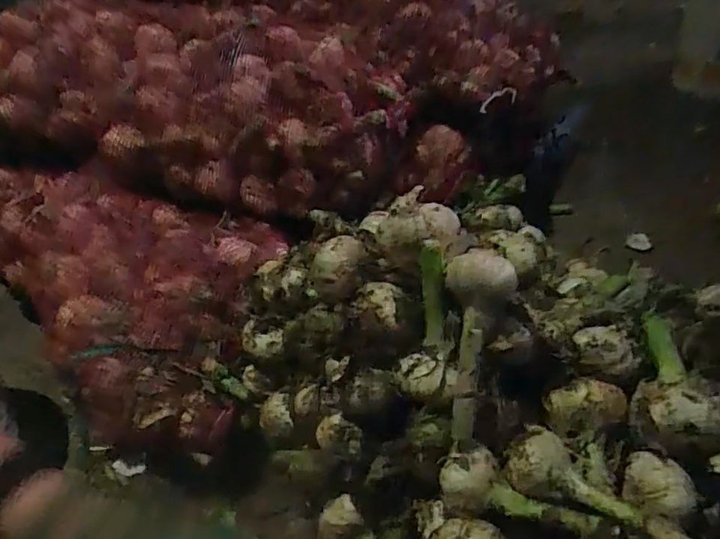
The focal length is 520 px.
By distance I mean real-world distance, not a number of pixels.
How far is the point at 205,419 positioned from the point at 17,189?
48.5 cm

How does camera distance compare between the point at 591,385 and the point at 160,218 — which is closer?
the point at 591,385

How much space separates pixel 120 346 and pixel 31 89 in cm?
44.2

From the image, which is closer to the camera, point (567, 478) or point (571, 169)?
point (567, 478)

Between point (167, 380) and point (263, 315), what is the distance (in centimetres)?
12.1

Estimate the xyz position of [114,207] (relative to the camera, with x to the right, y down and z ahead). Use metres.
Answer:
(-0.347, -0.088, 0.725)

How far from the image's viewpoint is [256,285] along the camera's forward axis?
0.58 meters

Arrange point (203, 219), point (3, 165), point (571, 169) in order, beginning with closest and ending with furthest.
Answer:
point (203, 219) < point (3, 165) < point (571, 169)

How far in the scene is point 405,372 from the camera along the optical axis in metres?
0.39

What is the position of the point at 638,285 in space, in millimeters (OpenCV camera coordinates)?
(247, 14, 477)

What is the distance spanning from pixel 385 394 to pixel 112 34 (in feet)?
2.19

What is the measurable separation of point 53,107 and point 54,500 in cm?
64.0

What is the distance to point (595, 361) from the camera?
43.2cm

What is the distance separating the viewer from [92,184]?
738 mm

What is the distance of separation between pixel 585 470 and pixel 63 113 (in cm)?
77.2

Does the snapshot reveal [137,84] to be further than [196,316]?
Yes

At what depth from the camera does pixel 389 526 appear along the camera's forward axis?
0.44 meters

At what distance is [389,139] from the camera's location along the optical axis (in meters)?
0.69

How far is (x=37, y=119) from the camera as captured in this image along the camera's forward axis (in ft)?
2.42

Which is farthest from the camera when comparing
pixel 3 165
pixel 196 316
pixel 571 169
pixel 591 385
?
pixel 571 169

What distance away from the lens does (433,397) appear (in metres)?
0.38

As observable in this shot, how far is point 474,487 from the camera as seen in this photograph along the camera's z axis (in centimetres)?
37.1

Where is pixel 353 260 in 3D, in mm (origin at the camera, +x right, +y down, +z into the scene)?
(-6, -7, 414)
